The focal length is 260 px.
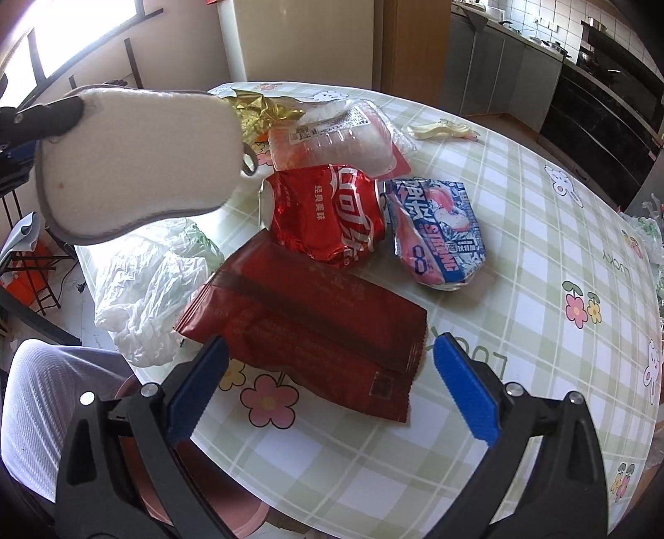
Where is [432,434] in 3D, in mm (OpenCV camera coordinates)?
(69, 115, 137)

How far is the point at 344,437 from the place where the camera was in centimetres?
14.1

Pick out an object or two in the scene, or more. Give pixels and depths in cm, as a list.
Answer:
- crushed red can [328,216]: 19.5 cm
- blue can [440,236]: 20.0 cm
- dark red wrapper [307,324]: 14.2 cm
- white plastic bag [141,286]: 13.7 cm

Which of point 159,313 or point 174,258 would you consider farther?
point 174,258

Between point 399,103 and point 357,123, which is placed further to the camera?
point 399,103

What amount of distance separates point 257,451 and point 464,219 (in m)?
0.249

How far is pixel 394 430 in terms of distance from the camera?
0.141 meters

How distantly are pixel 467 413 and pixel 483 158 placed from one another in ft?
1.184

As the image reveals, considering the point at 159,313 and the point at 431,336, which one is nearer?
the point at 159,313

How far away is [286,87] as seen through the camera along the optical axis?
48.9 cm

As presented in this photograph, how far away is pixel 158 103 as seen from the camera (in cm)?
10.1

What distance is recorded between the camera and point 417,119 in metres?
0.366

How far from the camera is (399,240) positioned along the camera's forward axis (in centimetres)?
19.0

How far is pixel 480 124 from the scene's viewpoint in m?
1.320

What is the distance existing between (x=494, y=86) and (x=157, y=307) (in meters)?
1.983

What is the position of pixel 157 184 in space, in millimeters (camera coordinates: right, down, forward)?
(-99, -46, 114)

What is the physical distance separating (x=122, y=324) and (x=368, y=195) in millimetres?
196

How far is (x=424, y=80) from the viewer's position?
819 millimetres
